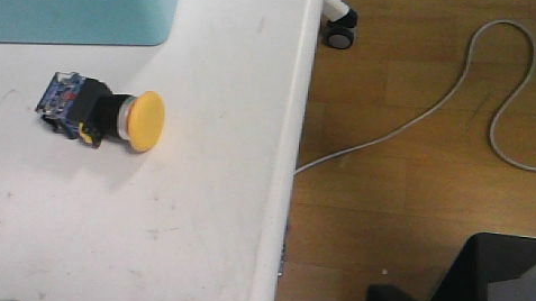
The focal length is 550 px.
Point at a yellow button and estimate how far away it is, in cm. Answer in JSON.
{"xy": [146, 116], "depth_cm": 33.2}
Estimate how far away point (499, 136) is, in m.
1.079
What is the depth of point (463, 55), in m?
1.168
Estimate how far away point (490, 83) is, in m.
1.129
